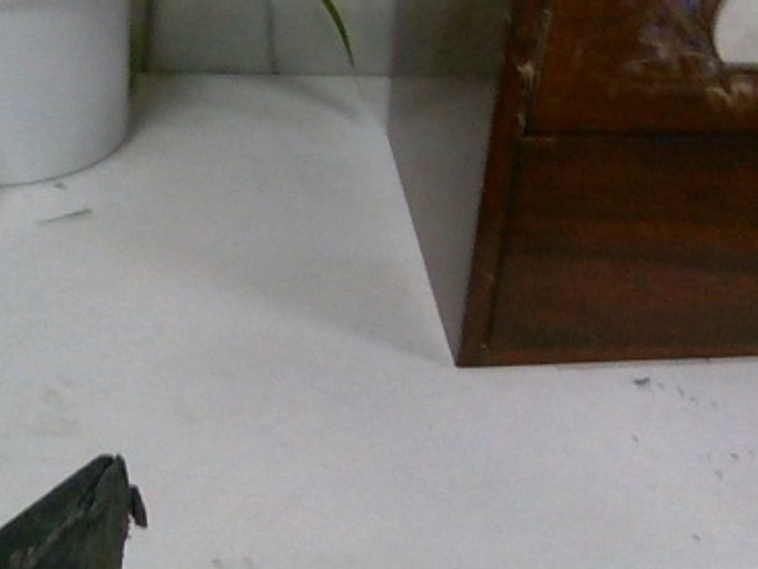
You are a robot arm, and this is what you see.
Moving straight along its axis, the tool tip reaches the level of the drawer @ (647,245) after 236 mm.
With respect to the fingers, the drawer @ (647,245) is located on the right.
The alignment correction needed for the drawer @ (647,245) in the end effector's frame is 98 mm right and 70 mm down.
